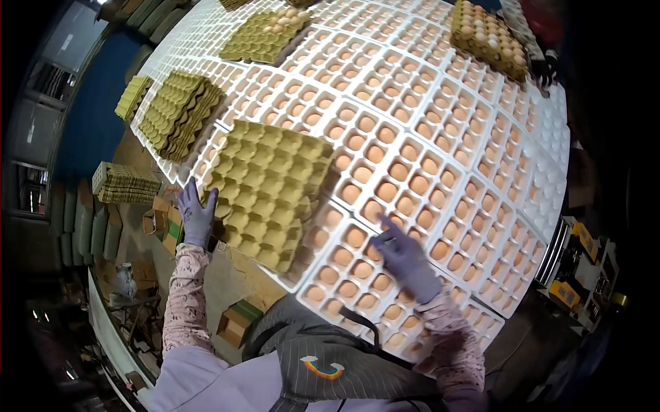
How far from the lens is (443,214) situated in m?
0.42

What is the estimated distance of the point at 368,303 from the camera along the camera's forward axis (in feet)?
1.54

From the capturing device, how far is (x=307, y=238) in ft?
1.65

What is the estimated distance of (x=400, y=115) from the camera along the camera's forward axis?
1.604 ft

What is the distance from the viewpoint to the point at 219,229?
44.7 centimetres

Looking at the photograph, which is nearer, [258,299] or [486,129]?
[486,129]

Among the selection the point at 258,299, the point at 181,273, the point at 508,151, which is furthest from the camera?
the point at 258,299

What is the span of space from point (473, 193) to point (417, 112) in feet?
0.81

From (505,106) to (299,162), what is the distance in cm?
64.4

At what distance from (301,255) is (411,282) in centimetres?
28.4

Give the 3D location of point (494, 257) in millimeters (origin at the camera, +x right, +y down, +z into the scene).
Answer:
(438, 138, 382)

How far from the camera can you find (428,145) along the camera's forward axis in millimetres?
446

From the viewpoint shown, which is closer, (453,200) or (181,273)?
(181,273)

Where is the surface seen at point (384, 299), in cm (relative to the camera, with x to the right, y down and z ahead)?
(14.4, 21.9, 42.8)

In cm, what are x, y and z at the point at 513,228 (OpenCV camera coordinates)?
(49.9, 6.7, 37.3)

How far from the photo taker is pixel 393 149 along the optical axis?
46.0 centimetres

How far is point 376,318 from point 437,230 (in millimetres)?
249

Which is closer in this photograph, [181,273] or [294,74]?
[181,273]

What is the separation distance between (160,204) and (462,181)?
1790mm

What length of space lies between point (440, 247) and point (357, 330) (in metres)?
0.28

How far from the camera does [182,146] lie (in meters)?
0.56

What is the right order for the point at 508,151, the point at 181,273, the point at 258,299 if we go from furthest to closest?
the point at 258,299
the point at 508,151
the point at 181,273

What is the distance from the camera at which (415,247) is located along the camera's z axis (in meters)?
0.31
